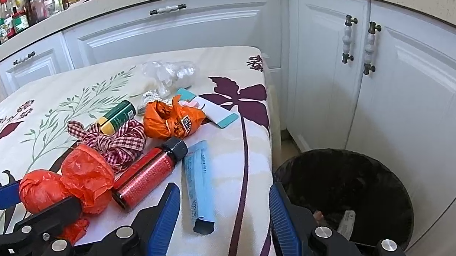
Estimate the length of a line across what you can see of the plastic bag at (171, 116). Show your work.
Real span ≈ 5.6 cm
Opposite edges: (143, 117), (205, 116)
Span in pixels = sqrt((205 - 143)^2 + (117 - 116)^2) = 62 px
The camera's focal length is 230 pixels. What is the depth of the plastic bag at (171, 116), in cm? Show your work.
Distance from the camera = focal length * real span / span in pixels = 230 * 5.6 / 62 = 20.8 cm
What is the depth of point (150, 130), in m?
0.187
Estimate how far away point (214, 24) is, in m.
0.709
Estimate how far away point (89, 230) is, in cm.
13.6
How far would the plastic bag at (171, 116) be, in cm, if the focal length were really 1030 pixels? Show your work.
Distance from the camera = focal length * real span / span in pixels = 1030 * 5.6 / 62 = 93.0 cm
